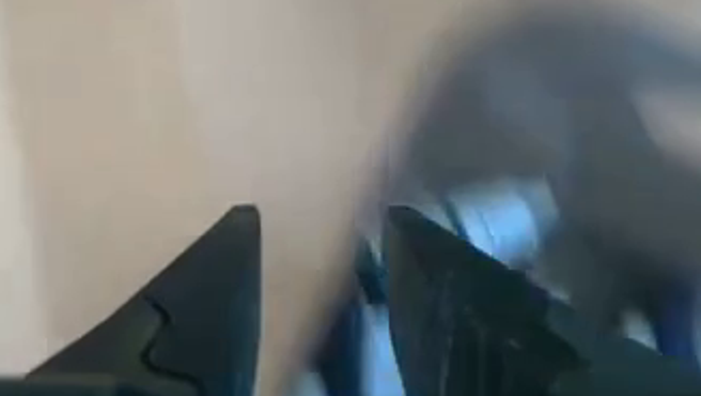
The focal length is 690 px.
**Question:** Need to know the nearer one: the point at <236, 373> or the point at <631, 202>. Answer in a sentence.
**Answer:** In this photo, of the point at <236, 373> and the point at <631, 202>, the one closer to the camera is the point at <236, 373>.

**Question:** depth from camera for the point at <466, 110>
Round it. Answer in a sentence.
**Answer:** The depth at the point at <466, 110> is 0.19 m.

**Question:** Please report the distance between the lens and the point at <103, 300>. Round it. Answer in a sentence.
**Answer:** The distance between the lens and the point at <103, 300> is 0.17 m.

